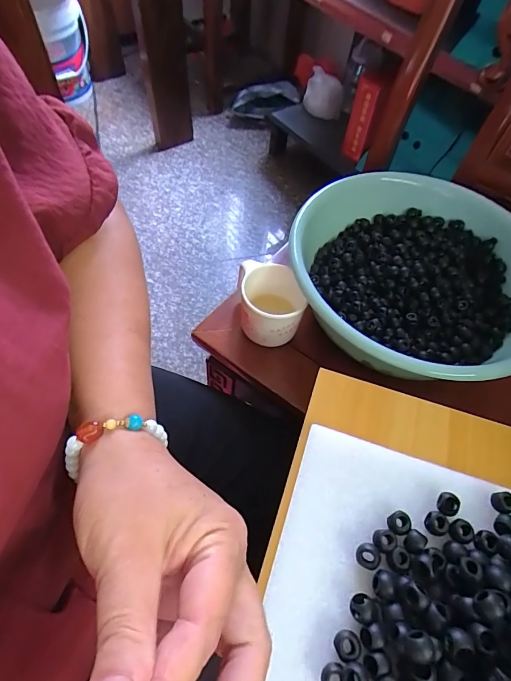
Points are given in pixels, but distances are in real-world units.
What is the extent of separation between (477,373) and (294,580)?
263 millimetres

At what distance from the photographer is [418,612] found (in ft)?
0.771

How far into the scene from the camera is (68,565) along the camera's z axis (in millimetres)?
214

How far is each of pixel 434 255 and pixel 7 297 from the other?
20.93 inches

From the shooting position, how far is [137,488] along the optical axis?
18.1cm

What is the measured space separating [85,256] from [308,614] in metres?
0.281

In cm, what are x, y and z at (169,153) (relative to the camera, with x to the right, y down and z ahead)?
(-36.3, -78.9, 163.6)

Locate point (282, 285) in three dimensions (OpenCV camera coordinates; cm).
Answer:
(3.4, -6.8, 48.4)

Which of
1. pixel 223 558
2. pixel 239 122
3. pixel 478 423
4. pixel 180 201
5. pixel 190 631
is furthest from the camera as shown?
pixel 239 122

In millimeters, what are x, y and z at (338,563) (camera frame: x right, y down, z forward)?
(56, 152, 265)

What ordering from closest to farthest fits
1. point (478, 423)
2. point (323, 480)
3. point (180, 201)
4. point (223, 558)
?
1. point (223, 558)
2. point (323, 480)
3. point (478, 423)
4. point (180, 201)

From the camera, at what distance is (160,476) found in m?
0.187

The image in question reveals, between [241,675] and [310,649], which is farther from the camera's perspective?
[310,649]

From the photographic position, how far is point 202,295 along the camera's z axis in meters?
1.106

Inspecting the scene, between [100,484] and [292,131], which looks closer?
[100,484]

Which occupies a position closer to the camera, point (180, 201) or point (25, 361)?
point (25, 361)

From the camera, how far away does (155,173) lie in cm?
150.1

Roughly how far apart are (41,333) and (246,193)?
1.404 m

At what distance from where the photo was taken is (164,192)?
142.3 cm

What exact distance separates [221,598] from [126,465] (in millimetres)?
73

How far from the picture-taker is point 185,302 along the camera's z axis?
1.087m

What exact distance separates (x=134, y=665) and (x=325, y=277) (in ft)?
1.460

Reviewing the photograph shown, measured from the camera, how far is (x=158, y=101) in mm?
1806
